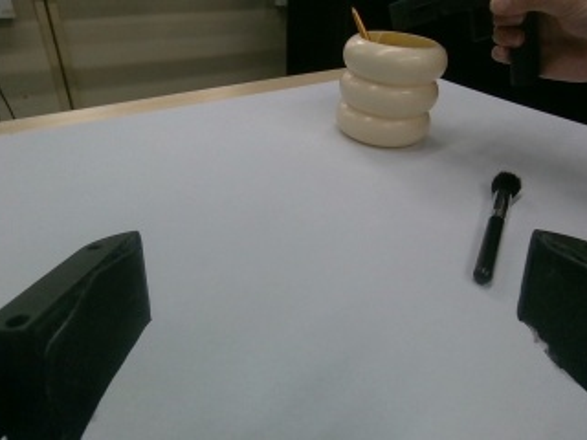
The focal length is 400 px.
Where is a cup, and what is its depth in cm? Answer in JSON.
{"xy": [393, 87], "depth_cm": 37.9}
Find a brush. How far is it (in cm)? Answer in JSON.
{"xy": [496, 224], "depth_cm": 29.4}
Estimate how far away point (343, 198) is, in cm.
33.0
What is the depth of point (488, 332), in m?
0.224
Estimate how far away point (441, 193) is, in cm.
34.9
